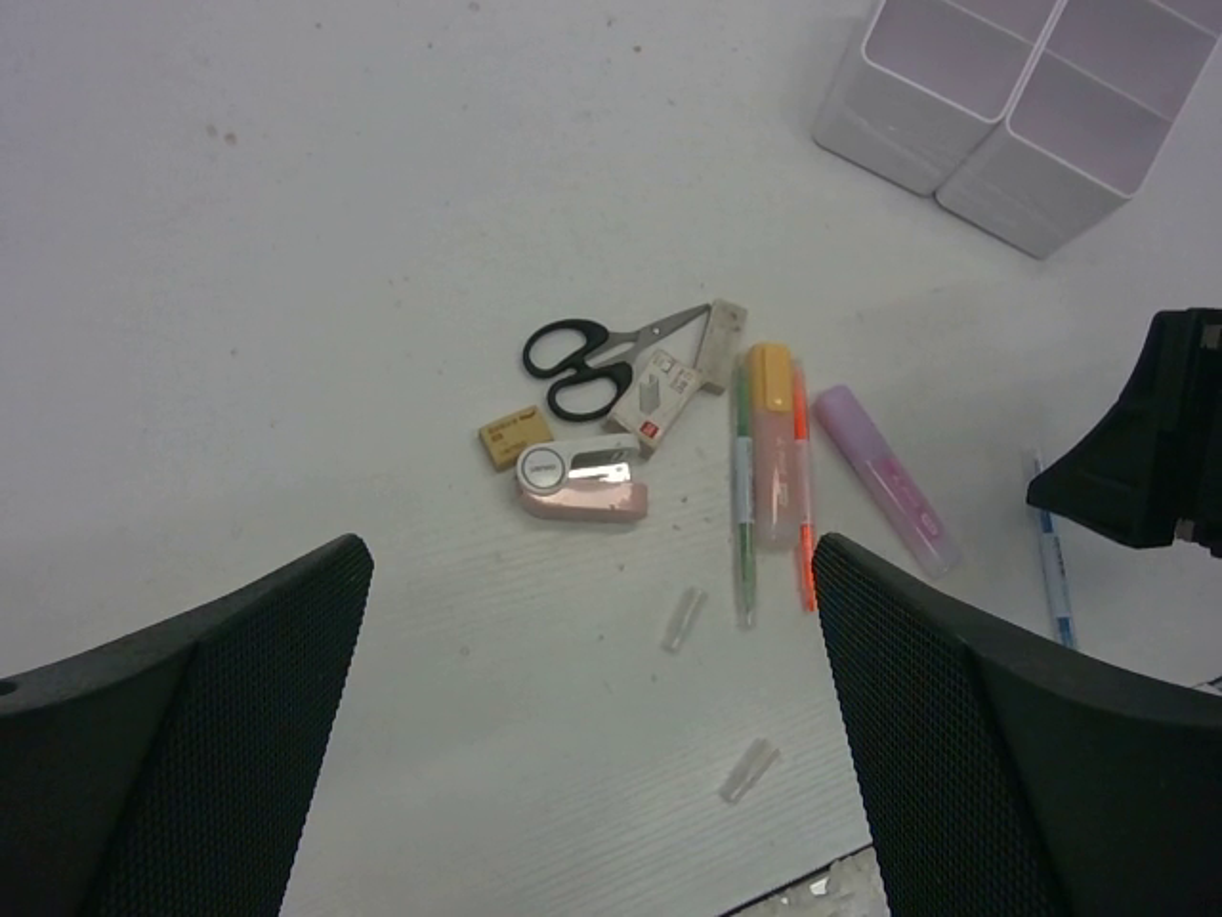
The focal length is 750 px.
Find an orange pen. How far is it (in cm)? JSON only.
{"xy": [804, 478], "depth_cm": 40.3}
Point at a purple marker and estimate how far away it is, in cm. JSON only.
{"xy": [846, 421], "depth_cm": 41.2}
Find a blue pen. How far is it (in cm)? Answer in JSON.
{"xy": [1051, 543], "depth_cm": 43.0}
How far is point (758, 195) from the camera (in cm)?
47.2
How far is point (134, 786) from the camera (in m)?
0.079
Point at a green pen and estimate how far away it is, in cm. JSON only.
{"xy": [745, 495], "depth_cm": 39.4}
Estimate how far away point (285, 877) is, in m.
0.115
